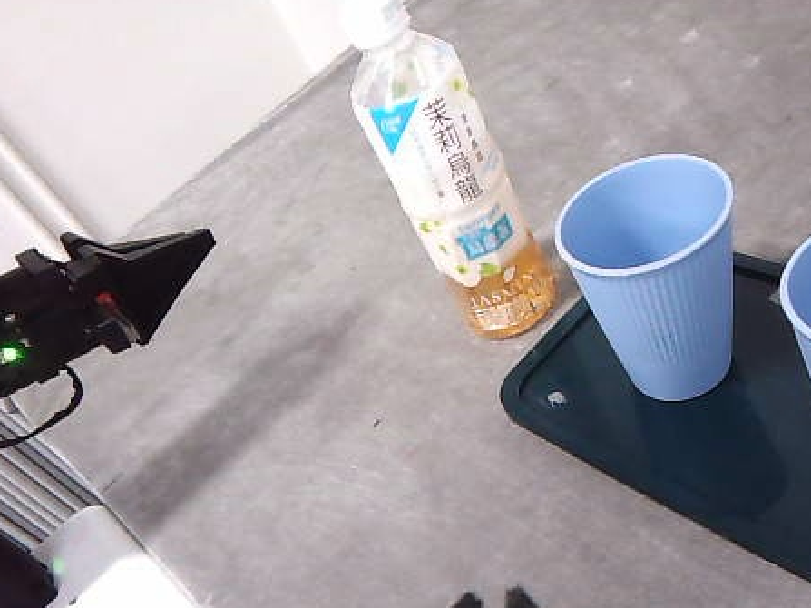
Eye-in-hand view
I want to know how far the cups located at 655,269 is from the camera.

The cups located at 655,269 sits about 14.0 inches away.

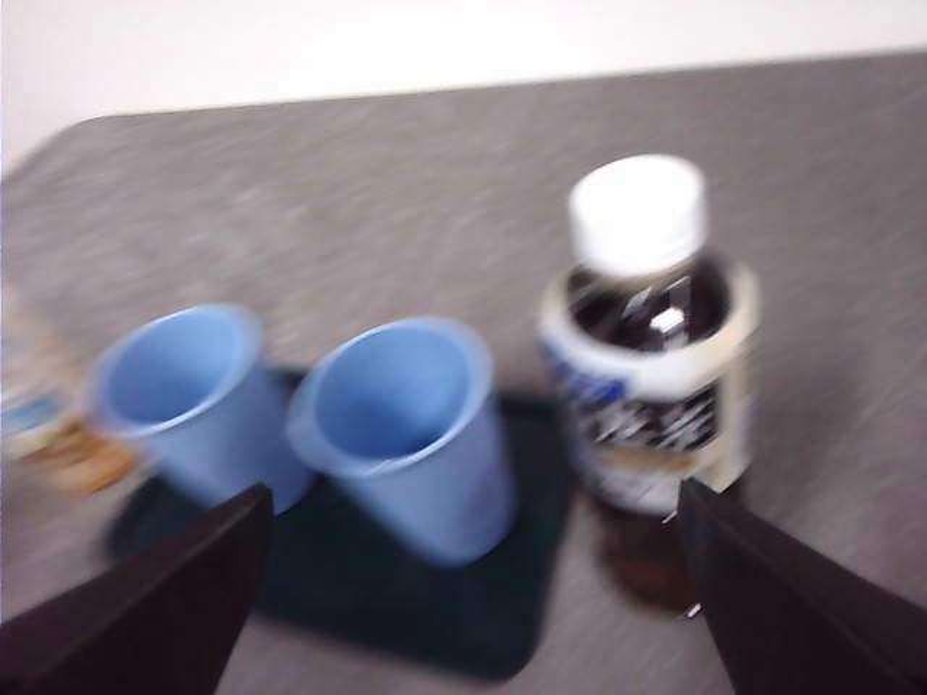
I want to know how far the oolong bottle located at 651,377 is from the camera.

The oolong bottle located at 651,377 sits about 7.0 inches away.

